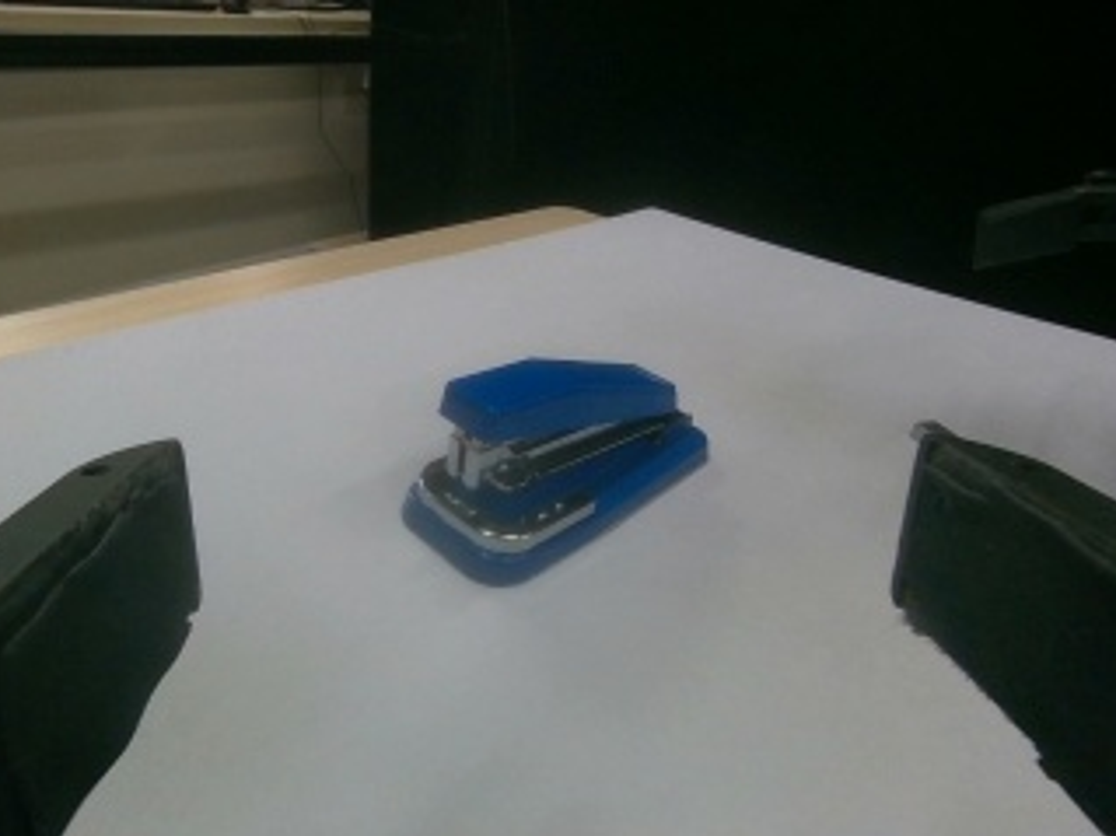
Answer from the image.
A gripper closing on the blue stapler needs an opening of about 7.1 centimeters.
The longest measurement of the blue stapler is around 10.9 centimeters.
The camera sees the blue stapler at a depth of 28.3 centimeters.
